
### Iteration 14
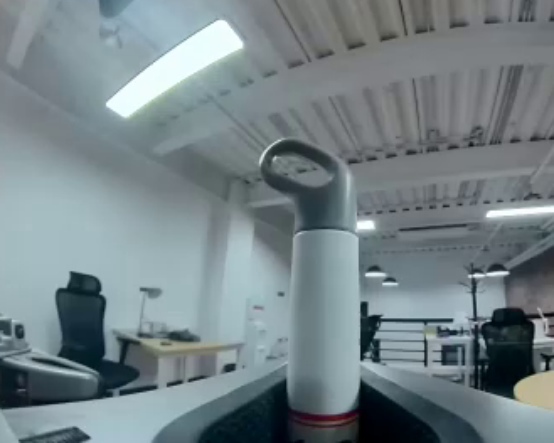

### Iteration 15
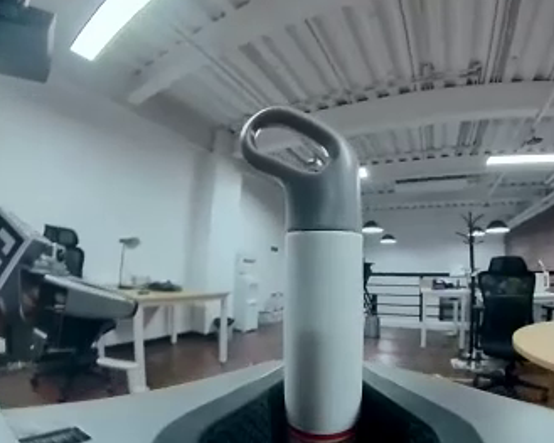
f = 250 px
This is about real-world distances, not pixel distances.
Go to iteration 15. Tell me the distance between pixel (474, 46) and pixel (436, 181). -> 12 ft
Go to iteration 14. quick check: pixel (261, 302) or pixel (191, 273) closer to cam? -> Pixel (191, 273)
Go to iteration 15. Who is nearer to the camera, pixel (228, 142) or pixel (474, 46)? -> Pixel (474, 46)
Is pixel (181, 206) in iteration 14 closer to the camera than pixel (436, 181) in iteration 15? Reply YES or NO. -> YES
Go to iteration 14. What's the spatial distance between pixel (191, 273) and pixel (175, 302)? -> 2 ft
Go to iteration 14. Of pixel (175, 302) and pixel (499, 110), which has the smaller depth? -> Pixel (499, 110)
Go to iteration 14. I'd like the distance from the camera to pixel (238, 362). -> 11 ft
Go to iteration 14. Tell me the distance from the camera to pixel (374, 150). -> 12 ft
